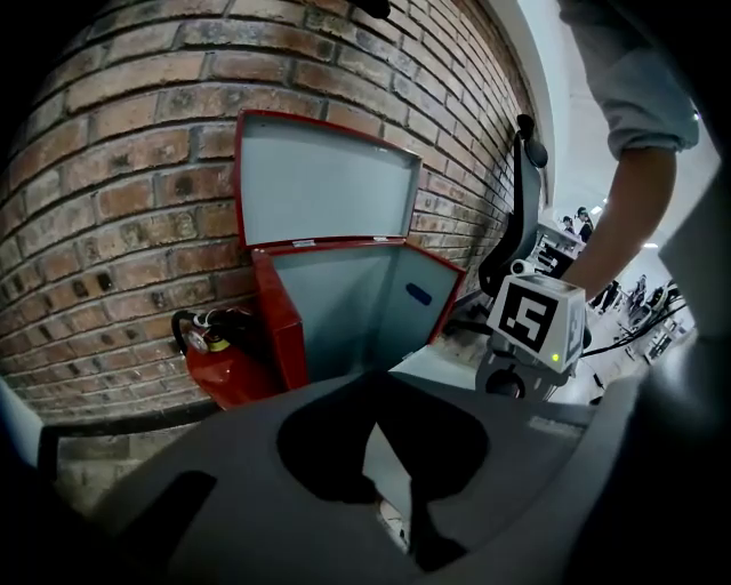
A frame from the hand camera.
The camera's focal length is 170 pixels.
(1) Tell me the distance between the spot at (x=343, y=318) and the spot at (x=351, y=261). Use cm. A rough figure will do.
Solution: Somewhere around 16 centimetres.
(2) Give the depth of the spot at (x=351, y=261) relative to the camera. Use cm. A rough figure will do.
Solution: The depth is 36 centimetres.
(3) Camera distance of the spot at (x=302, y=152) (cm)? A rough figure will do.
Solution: It's about 22 centimetres away.
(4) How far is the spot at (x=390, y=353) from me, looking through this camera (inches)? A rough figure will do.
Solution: It's 22 inches away.
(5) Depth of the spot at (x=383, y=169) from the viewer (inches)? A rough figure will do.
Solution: About 12 inches.
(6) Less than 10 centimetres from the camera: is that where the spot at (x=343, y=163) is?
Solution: nope
